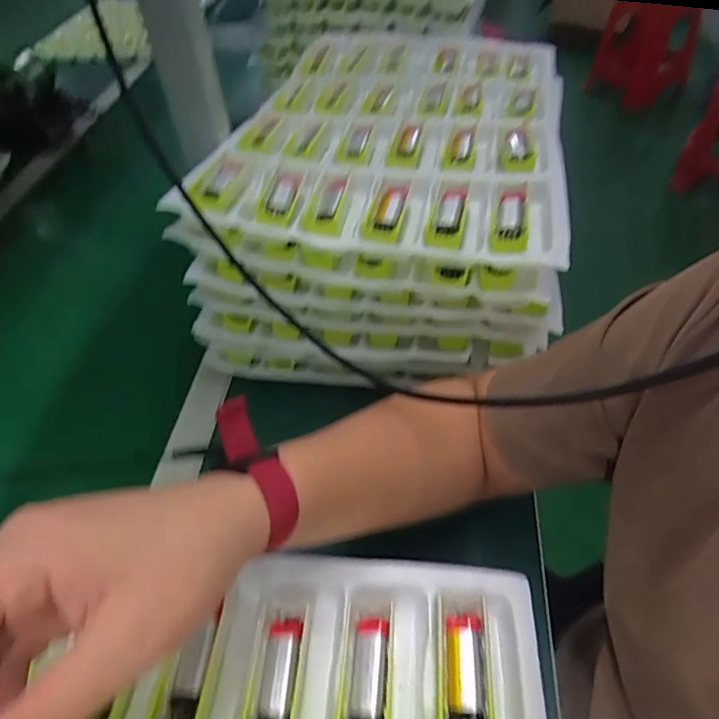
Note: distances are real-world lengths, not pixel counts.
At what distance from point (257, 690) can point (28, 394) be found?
747mm

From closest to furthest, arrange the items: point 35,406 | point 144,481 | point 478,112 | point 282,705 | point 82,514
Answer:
point 82,514
point 282,705
point 478,112
point 35,406
point 144,481

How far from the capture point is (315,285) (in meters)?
0.465

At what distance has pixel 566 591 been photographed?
1.790ft

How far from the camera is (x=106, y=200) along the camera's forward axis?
1181 mm

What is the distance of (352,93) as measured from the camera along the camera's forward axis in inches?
25.49

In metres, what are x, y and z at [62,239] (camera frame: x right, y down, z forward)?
(-0.649, -0.263, 1.204)

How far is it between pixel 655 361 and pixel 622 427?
0.044 meters

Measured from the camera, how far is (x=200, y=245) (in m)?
0.464

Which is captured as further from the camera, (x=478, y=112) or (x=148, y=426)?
(x=148, y=426)

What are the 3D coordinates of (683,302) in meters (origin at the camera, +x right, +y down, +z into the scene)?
(0.163, -0.029, 0.277)

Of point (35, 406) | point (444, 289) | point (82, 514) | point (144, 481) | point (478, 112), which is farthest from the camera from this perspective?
point (144, 481)

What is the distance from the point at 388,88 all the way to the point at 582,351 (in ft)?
1.505

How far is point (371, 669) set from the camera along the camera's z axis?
0.981ft

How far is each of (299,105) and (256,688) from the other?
592mm

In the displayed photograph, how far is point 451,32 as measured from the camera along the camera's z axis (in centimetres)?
75.2

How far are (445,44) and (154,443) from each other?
0.780 m

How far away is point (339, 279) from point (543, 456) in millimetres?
211

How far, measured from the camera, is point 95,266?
1.277m

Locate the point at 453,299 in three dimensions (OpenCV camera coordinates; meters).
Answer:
(0.073, -0.047, 0.431)

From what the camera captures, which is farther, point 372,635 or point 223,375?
point 223,375

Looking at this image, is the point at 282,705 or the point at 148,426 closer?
the point at 282,705

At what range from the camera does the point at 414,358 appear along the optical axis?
19.45 inches
